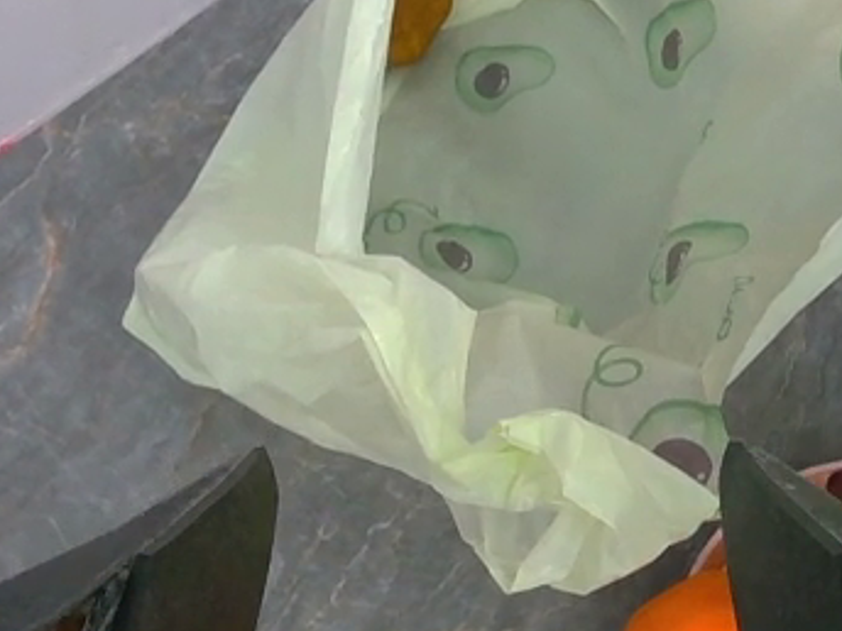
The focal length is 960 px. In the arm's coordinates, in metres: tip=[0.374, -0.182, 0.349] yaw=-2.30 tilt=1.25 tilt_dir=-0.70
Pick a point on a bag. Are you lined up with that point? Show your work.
Bag: at (495, 265)
Spot straight below the gripper: (534, 567)
Error right in the picture ≈ -0.031 m
Error up in the picture ≈ 0.195 m
Picture right, in the arm's axes = (cos(yaw), sin(yaw)) = (cos(-2.30), sin(-2.30)) = (-0.666, -0.746)
Picture up, in the arm's axes = (-sin(yaw), cos(yaw)) = (0.746, -0.666)
Move = error right * picture right + error up * picture up = -0.031 * (-0.666, -0.746) + 0.195 * (0.746, -0.666) = (0.166, -0.107) m
New position = tip + move = (0.374, -0.182) + (0.166, -0.107) = (0.540, -0.289) m
Length of the move = sqrt(0.166^2 + (-0.107)^2) = 0.197 m
Lined up (within 0.02 m)? 0.197 >= 0.02, so no
